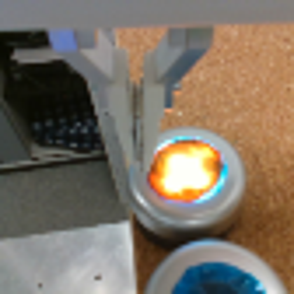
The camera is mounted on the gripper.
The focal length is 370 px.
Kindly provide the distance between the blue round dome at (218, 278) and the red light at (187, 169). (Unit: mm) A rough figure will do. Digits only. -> 61
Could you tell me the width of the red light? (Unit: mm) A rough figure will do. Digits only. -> 37
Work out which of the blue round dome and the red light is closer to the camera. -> blue round dome
